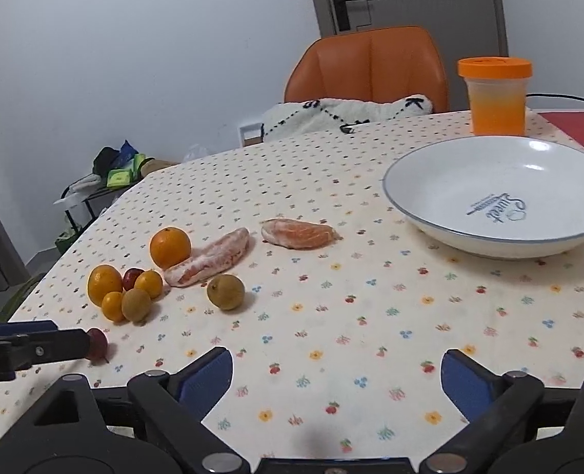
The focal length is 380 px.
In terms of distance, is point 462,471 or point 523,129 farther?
point 523,129

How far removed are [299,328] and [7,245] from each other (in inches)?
112.51

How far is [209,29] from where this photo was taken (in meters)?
1.63

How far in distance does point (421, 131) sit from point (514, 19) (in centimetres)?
137.3

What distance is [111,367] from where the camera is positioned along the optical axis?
10.00 inches

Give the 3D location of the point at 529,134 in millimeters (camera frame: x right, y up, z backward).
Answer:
(318, 147, -437)

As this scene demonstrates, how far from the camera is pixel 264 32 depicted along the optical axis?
1619 mm

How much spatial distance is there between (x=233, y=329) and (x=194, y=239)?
166 millimetres

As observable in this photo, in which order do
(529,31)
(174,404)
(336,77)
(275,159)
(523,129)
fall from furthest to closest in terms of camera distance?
(529,31) > (336,77) > (275,159) > (523,129) > (174,404)

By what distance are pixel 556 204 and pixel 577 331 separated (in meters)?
0.14

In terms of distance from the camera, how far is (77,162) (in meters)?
2.05

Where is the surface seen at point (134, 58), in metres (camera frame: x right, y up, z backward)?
(-0.839, 0.928, -1.721)

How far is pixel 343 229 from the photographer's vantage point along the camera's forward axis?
1.101ft

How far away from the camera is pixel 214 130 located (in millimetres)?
1895

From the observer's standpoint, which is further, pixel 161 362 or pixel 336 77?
pixel 336 77

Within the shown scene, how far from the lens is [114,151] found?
1.90 m

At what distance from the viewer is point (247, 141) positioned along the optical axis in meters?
1.83

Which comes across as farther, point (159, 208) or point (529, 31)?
point (529, 31)

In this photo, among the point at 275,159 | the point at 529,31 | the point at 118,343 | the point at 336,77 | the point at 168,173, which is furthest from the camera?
the point at 529,31

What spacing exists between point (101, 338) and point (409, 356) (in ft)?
0.74

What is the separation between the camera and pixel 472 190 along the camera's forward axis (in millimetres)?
330

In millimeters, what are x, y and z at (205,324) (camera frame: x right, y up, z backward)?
(-64, -63, -271)

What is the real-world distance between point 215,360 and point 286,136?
93.1cm
